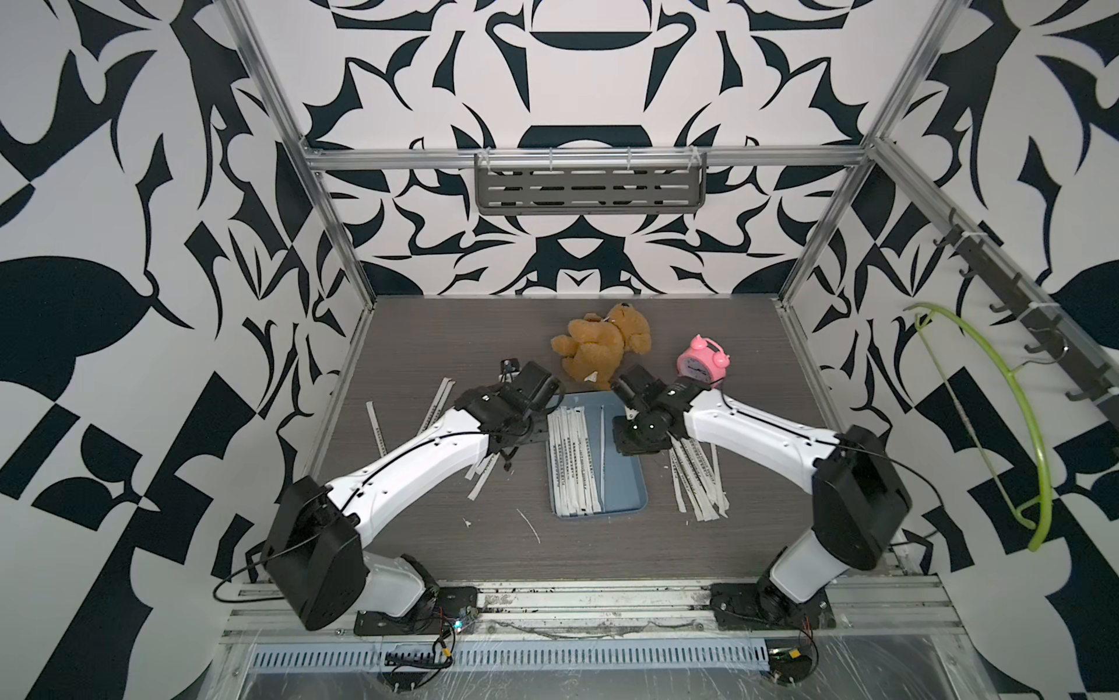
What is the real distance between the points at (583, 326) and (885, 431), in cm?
66.4
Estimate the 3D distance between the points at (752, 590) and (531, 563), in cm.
39.1
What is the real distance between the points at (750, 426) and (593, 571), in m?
0.444
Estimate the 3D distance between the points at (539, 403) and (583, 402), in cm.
36.7
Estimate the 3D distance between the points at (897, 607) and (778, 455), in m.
0.545
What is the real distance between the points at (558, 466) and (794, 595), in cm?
45.4
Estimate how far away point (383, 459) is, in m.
0.483
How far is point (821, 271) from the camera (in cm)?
113.5
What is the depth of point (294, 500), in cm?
42.9
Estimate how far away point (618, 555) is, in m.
0.825
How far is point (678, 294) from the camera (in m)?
1.268
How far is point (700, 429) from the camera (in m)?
0.596
